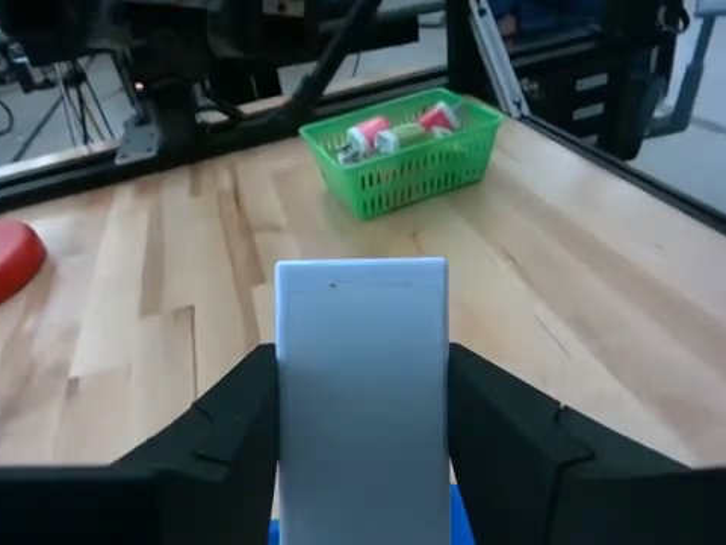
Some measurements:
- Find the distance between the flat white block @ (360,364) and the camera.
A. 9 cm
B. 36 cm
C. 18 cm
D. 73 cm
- A
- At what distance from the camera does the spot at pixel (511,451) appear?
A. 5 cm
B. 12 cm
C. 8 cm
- C
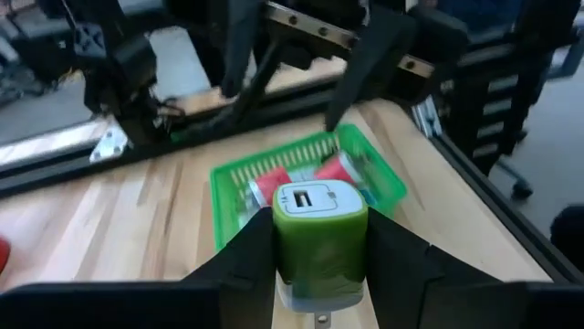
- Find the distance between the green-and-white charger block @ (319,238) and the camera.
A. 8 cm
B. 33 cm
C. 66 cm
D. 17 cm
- A
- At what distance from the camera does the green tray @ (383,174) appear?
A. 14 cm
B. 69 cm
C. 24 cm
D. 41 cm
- C
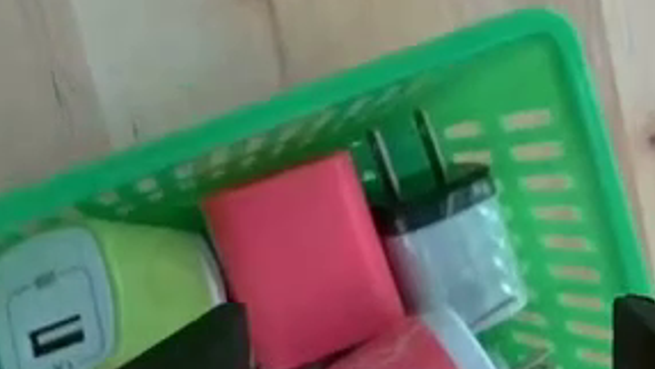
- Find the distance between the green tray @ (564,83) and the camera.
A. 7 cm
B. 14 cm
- B
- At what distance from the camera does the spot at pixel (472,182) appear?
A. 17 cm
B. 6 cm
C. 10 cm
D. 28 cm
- A
